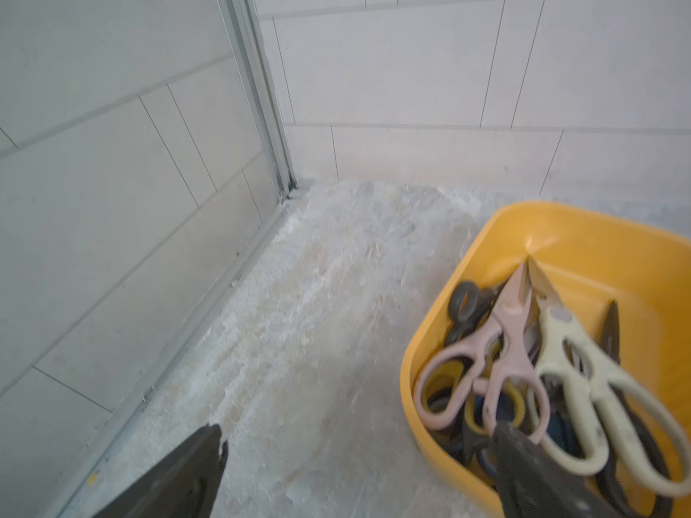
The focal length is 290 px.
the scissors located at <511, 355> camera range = 183 mm
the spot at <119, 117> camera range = 274 mm
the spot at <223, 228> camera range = 393 mm
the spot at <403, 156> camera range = 421 mm
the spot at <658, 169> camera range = 323 mm
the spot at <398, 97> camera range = 384 mm
